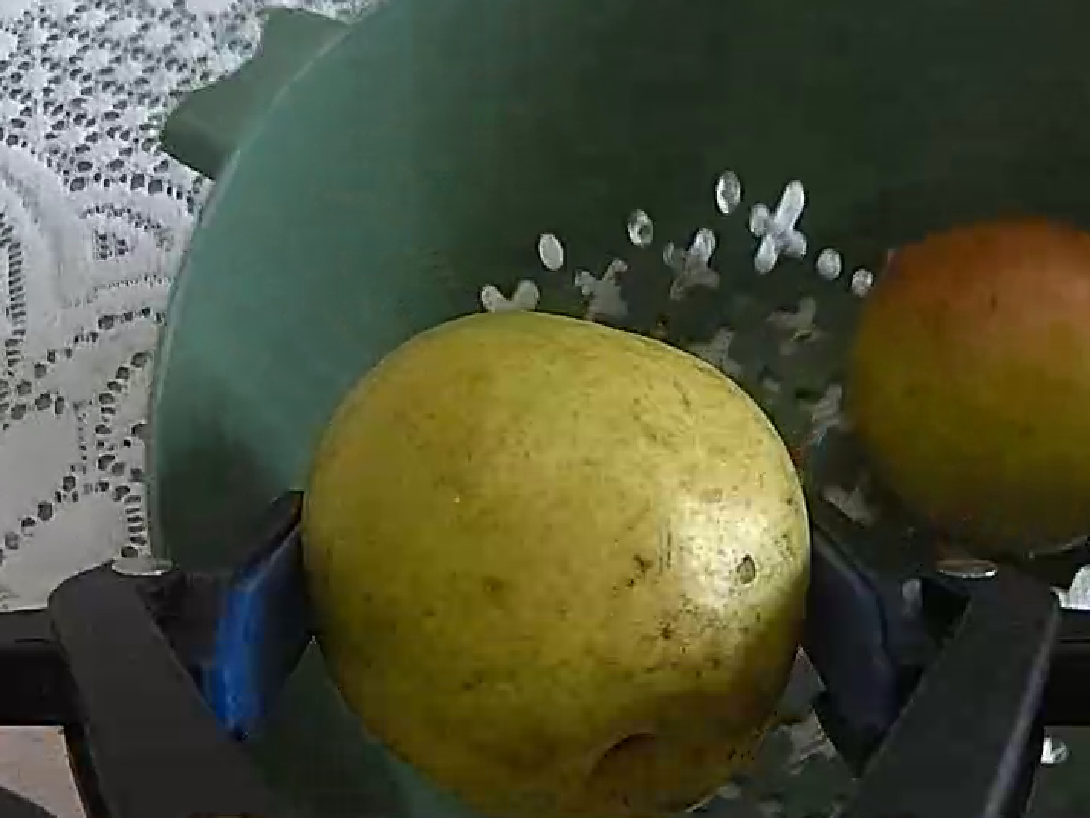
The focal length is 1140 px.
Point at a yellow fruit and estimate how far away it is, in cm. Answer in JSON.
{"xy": [554, 525], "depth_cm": 10.9}
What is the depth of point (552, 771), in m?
0.109
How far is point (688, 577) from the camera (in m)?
0.109
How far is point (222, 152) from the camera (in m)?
0.166
